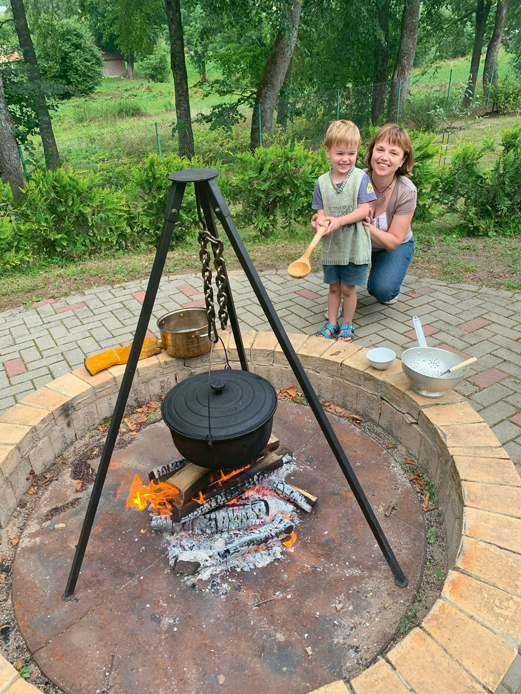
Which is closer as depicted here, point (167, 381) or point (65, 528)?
point (65, 528)

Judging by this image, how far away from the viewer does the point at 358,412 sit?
2910 mm

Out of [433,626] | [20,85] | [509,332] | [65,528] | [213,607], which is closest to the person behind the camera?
[433,626]

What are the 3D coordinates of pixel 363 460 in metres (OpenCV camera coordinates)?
(0.58, 0.64, 2.54)

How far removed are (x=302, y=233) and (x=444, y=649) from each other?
208 inches

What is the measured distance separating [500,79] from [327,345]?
20795 mm

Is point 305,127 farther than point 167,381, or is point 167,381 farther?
point 305,127

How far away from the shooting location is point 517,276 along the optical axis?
4711 mm

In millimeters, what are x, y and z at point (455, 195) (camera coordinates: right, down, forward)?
(2526, -1957, 5879)

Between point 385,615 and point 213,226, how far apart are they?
171cm

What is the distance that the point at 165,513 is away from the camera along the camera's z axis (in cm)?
222

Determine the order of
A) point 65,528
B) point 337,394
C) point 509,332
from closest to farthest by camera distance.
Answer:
1. point 65,528
2. point 337,394
3. point 509,332

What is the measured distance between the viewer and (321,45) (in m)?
15.1

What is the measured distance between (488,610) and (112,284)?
181 inches

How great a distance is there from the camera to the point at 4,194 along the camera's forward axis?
17.6 feet

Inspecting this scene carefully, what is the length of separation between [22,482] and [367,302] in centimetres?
332

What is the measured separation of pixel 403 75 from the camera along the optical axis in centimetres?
1250

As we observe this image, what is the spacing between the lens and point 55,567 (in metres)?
2.04

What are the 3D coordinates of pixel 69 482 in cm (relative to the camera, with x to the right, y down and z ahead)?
(-105, 74, 249)

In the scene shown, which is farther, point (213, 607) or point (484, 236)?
point (484, 236)

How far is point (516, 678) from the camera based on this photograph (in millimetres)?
1596

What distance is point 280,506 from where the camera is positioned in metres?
2.25

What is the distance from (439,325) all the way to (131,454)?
9.10 ft
